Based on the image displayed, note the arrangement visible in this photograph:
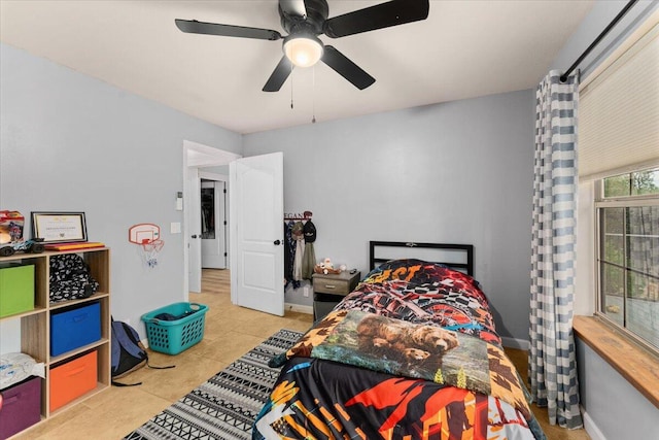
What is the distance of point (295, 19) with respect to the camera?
57.4 inches

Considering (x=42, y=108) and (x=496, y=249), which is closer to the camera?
(x=42, y=108)

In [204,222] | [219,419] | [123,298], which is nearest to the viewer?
[219,419]

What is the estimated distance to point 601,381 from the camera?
159cm

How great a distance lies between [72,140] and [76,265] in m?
1.02

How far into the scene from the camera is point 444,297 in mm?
2217

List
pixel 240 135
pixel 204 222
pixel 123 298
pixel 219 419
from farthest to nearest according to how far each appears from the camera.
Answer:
1. pixel 204 222
2. pixel 240 135
3. pixel 123 298
4. pixel 219 419

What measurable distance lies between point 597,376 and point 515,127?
2.18m

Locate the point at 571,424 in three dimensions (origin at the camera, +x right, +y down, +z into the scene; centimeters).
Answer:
(151, 127, 177)

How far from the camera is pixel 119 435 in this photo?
5.72 ft

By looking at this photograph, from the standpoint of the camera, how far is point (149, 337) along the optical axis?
9.24 ft

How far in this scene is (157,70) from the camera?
2355 mm

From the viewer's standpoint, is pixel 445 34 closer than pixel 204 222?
Yes

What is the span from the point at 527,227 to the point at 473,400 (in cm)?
225

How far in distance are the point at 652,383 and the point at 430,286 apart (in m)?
1.36

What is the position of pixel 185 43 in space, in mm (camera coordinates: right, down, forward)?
(-1008, -1236, 1995)

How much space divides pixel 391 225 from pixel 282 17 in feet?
7.72

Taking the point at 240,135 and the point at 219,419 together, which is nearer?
the point at 219,419

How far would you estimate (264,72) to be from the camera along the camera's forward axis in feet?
7.83

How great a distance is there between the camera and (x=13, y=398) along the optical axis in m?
1.73

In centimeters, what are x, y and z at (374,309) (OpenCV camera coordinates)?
(32, 65, 205)

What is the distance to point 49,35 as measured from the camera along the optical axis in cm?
189

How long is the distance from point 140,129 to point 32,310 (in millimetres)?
1788
